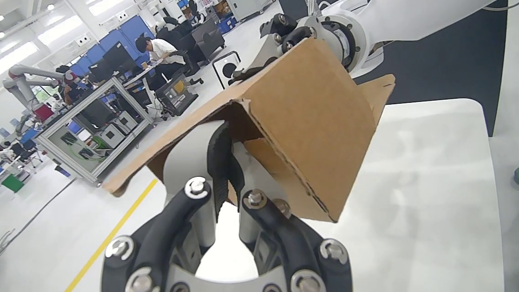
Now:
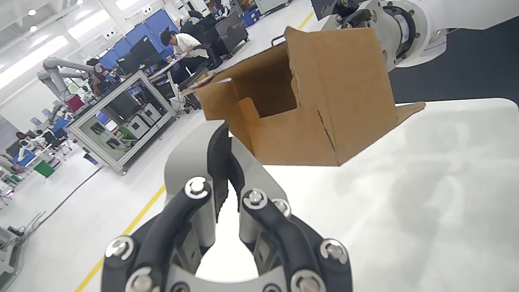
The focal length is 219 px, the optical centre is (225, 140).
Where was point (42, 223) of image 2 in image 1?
[11, 241]
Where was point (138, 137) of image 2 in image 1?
[113, 147]
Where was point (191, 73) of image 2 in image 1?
[168, 80]
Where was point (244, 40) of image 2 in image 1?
[221, 47]
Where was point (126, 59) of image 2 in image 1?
[99, 66]
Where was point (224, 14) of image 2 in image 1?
[200, 21]
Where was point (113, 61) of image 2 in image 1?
[85, 68]
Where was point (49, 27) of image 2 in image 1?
[18, 33]
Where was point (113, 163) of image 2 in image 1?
[87, 174]
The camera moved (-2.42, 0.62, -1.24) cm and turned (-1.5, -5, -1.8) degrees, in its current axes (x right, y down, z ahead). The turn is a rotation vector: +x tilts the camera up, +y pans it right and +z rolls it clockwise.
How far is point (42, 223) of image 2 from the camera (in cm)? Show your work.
Match in image 1: (11, 241)
Lens distortion: too large to triangulate
Estimated depth ~ 330.1 cm
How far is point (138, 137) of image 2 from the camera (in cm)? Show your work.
Match in image 1: (113, 147)
Lens distortion: small
Without the rotation = (113, 147) rotated by (1.5, 5, 1.8) degrees = (136, 138)
Disparity in x = 136 - 138 = -2 px, too small to triangulate
Estimated depth ~ 293.4 cm
